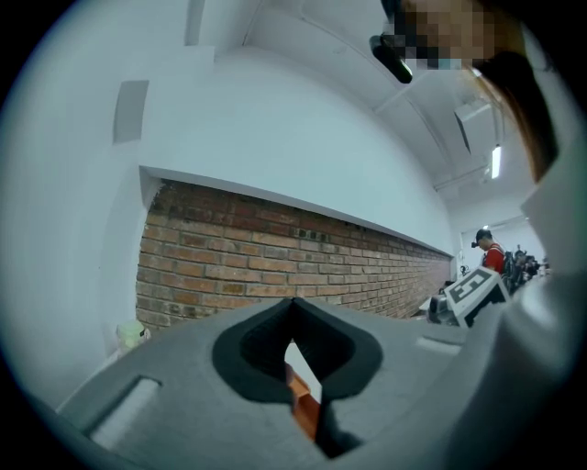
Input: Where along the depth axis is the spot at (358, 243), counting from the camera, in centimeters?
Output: That's 89 cm.
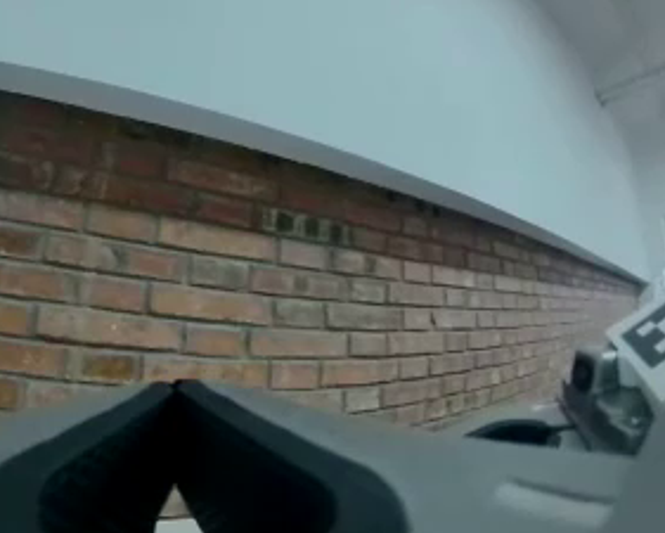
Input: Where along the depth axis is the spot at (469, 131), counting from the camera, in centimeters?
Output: That's 97 cm.
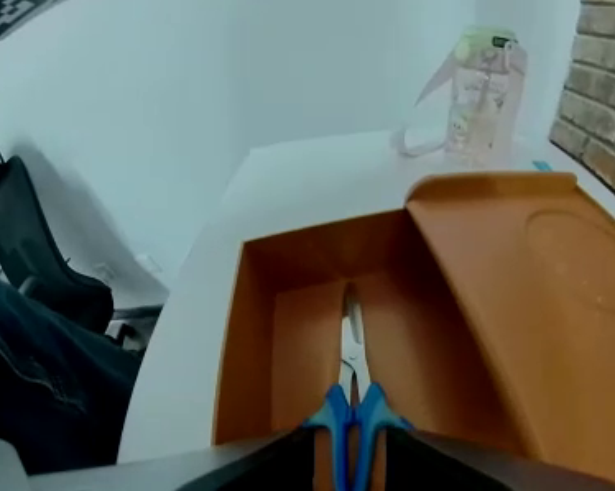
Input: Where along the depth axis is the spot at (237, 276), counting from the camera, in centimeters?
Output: That's 15 cm.
